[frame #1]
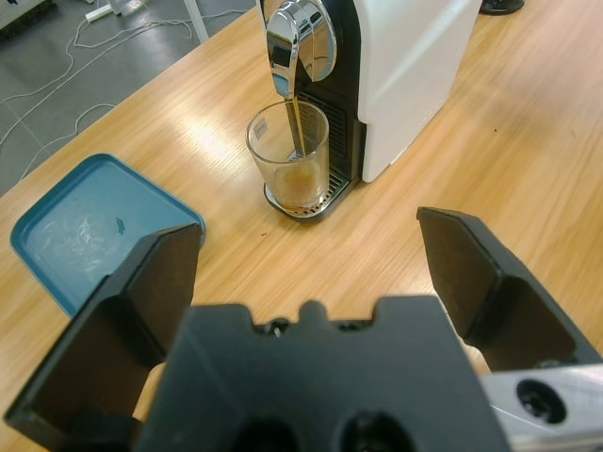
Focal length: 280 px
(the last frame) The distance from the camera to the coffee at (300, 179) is 10.2 inches.
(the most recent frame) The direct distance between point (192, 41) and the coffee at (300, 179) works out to 87.6 inches.
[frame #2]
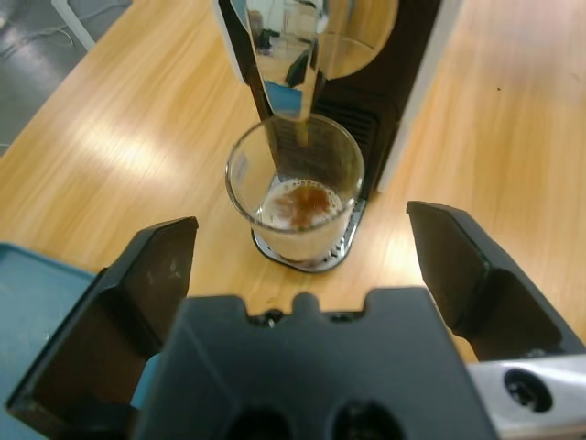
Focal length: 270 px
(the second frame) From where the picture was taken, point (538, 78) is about 11.2 inches away.
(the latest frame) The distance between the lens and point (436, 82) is 11.5 inches.
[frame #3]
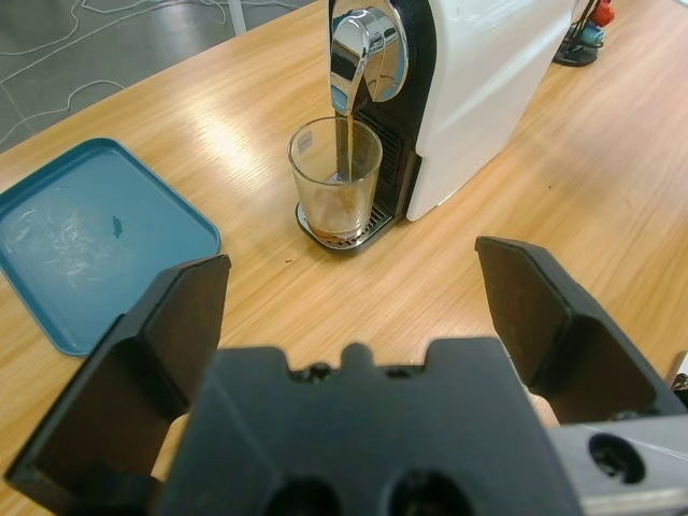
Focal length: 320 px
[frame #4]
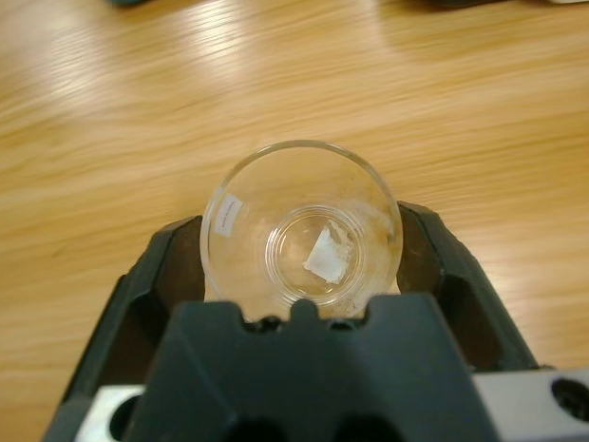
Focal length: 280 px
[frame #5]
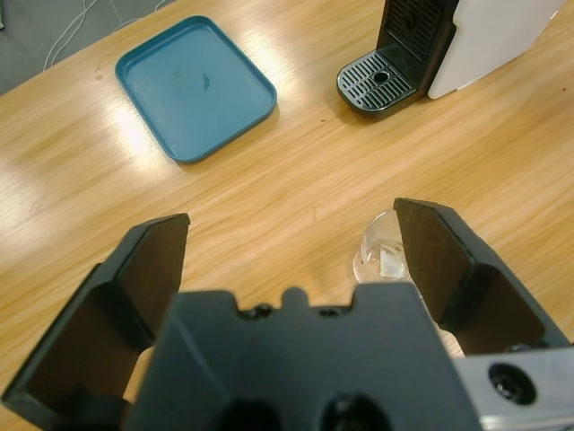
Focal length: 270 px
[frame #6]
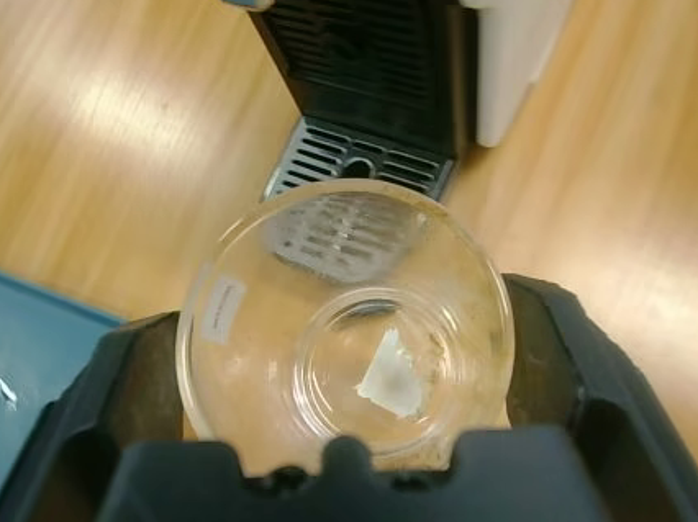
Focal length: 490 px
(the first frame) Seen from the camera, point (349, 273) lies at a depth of 11.6 inches.
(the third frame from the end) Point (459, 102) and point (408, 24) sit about 2.6 inches from each other.
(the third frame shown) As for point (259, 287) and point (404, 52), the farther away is point (259, 287).
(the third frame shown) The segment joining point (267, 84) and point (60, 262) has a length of 13.1 inches.
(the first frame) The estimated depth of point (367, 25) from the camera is 6.6 inches.
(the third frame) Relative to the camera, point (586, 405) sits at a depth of 2.9 inches.
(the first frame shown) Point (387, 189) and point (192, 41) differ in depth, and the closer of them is point (387, 189).
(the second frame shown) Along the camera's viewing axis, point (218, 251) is 9.7 inches out.
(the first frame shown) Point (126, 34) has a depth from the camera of 80.0 inches.
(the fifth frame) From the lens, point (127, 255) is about 3.1 inches away.
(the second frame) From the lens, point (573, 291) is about 8.3 inches away.
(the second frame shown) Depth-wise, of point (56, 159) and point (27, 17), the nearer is point (56, 159).
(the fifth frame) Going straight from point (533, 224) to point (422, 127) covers 6.6 inches.
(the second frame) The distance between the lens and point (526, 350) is 2.6 inches.
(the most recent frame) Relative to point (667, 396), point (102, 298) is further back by 3.3 inches.
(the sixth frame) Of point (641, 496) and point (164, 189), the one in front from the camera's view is point (641, 496).
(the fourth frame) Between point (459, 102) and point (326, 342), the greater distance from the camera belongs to point (459, 102).
